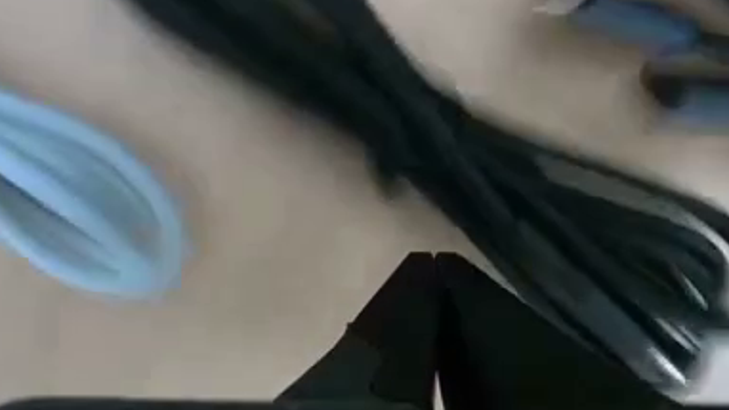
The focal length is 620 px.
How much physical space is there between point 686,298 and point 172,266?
4.23 inches

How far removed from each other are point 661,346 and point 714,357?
0.083 ft

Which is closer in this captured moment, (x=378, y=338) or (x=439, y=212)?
(x=378, y=338)

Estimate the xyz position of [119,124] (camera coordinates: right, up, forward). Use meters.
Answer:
(-0.049, 0.016, 0.122)

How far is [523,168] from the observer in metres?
0.129

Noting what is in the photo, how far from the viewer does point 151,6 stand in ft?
0.382

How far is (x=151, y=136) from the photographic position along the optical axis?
0.405 ft

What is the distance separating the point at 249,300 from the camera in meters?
0.130

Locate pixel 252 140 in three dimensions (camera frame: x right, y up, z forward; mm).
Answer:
(-23, 13, 127)

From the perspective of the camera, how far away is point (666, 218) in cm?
13.3

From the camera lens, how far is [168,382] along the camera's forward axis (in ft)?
0.423

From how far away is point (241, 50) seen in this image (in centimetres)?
11.9

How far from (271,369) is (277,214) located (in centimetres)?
3.3

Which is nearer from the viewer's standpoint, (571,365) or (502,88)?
(571,365)

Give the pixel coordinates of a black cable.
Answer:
(403, 134)

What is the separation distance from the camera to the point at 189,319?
128mm

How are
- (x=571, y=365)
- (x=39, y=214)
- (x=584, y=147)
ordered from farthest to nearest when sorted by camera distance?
(x=584, y=147) > (x=39, y=214) > (x=571, y=365)

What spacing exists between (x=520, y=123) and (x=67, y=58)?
9.4 centimetres
